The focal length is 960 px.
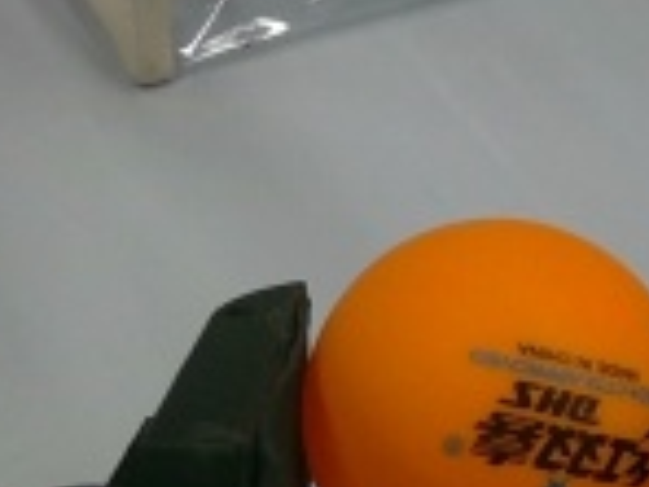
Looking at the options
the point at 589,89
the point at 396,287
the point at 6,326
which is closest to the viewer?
the point at 396,287

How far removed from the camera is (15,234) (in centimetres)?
24.1

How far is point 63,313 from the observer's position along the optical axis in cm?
22.8

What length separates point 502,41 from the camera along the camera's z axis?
0.300m

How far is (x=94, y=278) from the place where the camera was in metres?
0.235

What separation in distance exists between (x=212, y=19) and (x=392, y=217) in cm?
8.8

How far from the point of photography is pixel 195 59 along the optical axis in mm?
283

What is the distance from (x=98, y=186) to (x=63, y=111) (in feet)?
0.094

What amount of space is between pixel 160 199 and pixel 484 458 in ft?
0.634

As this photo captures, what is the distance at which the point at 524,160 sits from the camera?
0.883 feet

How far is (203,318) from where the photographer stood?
230 millimetres

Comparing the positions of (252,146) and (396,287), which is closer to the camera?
(396,287)

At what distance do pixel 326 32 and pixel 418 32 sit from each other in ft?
0.094

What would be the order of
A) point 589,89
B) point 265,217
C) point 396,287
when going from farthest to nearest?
point 589,89, point 265,217, point 396,287

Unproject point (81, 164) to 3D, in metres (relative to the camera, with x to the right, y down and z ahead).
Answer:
(-0.062, -0.020, 0.256)

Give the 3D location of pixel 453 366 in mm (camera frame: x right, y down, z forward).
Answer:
(10, 9, 68)

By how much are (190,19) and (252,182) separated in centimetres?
6.5

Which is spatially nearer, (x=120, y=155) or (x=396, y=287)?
(x=396, y=287)

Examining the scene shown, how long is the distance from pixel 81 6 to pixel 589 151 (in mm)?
155

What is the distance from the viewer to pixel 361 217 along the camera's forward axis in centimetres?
25.2

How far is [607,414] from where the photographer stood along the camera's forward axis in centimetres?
6.7

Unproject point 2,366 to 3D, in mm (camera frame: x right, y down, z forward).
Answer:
(-71, 28, 218)
